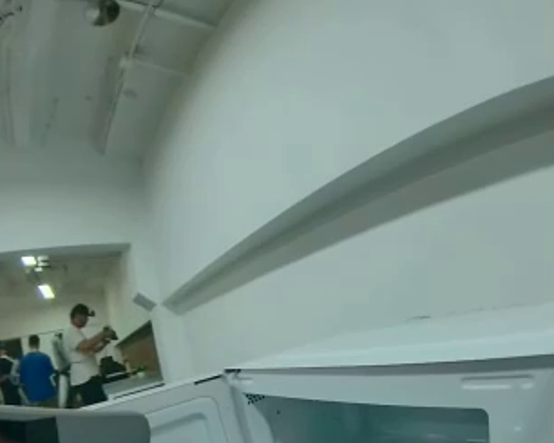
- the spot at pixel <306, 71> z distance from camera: 112.2 cm
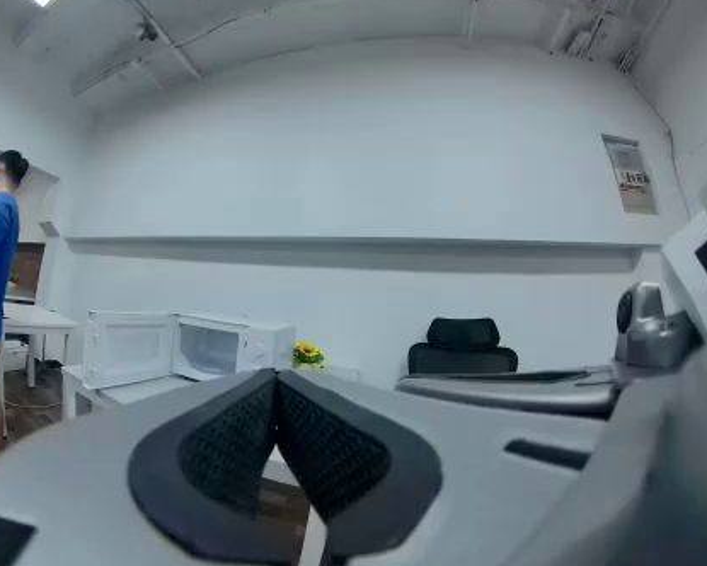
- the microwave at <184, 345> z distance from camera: 94.1 cm
